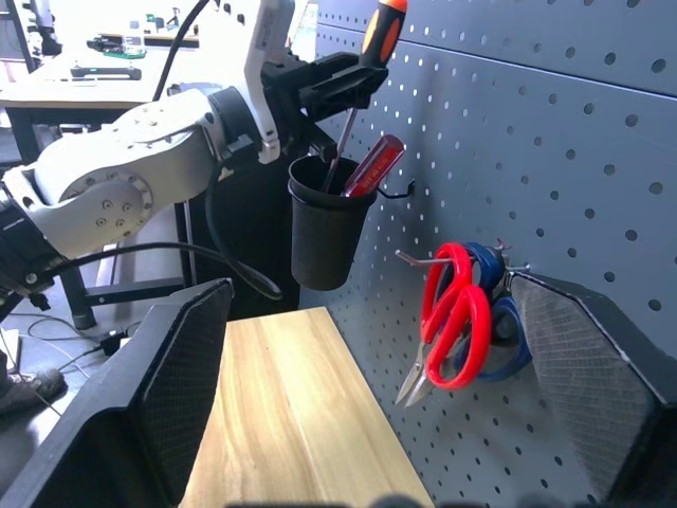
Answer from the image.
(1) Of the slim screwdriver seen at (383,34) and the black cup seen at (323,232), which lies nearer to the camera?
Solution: Should be the slim screwdriver.
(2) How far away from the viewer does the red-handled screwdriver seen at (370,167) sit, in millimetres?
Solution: Estimated at 333mm.
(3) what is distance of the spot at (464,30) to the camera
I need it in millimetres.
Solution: It's 282mm away.
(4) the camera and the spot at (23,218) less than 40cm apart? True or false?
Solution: true
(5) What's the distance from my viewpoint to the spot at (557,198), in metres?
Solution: Somewhere near 0.226m.
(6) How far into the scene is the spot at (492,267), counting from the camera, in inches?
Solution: Roughly 9.3in from the viewpoint.
